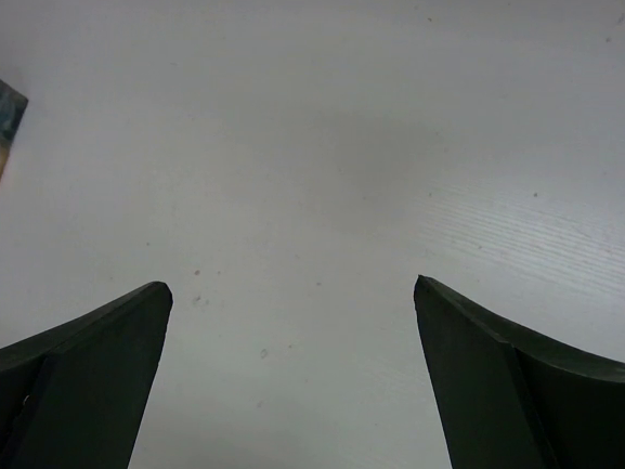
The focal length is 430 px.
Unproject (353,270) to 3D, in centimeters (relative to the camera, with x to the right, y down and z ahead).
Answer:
(3.7, 3.2, 38.8)

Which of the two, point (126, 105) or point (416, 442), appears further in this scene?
point (126, 105)

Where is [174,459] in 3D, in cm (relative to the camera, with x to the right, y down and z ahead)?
(-13.0, 21.2, 39.8)

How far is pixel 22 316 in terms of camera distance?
1.581ft

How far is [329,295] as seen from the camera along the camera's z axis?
0.39 m

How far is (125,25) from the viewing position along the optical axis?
1.735 feet

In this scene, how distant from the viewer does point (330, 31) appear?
44.5 centimetres

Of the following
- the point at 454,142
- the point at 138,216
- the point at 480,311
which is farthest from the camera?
the point at 138,216

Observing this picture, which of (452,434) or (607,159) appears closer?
(452,434)

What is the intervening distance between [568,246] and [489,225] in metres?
0.06

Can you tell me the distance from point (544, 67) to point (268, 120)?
261 millimetres

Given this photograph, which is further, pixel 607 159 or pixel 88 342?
pixel 607 159

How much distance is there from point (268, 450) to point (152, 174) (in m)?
0.31

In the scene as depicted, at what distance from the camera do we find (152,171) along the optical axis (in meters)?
0.47

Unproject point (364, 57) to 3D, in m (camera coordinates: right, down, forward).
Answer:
(0.052, -0.177, 0.428)

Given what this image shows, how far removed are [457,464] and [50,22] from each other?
699 millimetres

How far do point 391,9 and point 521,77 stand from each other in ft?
0.48

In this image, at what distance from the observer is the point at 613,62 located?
1.190ft

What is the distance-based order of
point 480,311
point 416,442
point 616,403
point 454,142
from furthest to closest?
point 454,142 → point 416,442 → point 480,311 → point 616,403

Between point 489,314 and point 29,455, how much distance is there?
0.10 metres

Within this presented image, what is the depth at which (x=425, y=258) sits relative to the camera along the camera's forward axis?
37.3cm

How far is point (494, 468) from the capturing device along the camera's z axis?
0.273 ft

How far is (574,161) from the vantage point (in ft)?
1.17
